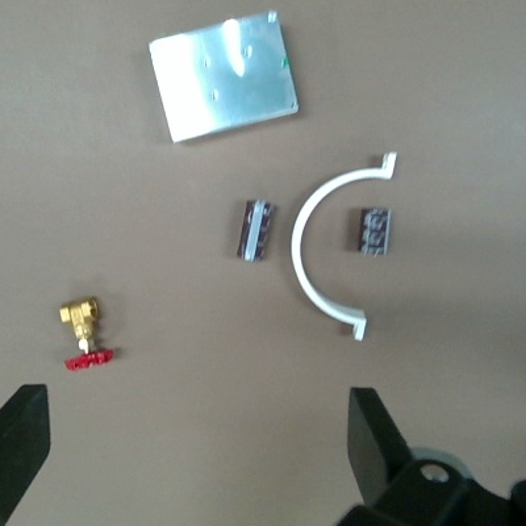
Quick one: fingertip distance to the white curved bracket at pixel column 353, row 316?
Options: 15.9 inches | 34.7 inches
Answer: 15.9 inches
